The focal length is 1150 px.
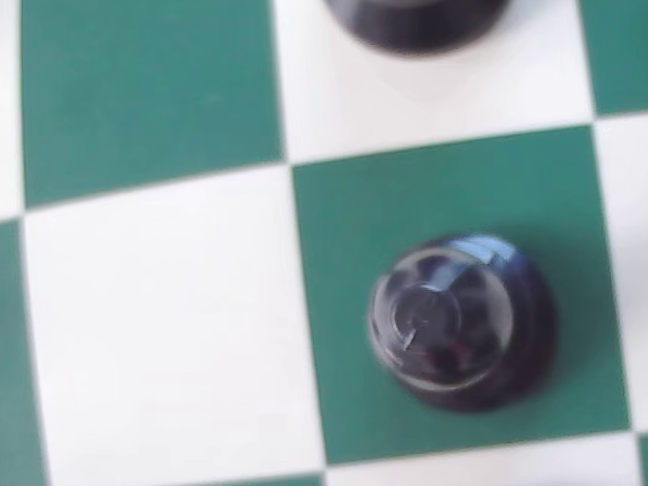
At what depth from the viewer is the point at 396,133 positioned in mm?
139

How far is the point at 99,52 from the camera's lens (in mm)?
148

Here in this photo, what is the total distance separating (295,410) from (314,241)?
0.068ft

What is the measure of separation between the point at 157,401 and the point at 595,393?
5.4 centimetres

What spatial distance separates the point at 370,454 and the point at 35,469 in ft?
0.150

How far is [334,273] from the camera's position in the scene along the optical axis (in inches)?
5.47

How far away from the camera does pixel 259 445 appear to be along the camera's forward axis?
13.9 centimetres

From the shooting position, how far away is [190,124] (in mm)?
144

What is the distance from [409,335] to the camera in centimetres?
9.4

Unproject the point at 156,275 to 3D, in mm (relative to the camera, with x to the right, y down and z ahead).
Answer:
(-22, 4, 143)

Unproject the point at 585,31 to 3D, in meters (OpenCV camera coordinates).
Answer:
(0.032, -0.027, 0.136)

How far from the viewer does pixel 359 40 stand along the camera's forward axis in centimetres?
14.0

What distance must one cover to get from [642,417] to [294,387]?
0.139 feet

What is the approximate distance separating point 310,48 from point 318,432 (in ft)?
0.158

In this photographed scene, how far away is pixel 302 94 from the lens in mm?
142

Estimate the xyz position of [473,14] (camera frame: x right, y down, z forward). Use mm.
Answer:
(18, -28, 135)

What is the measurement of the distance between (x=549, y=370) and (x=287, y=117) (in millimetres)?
45

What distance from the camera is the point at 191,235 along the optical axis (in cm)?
14.3
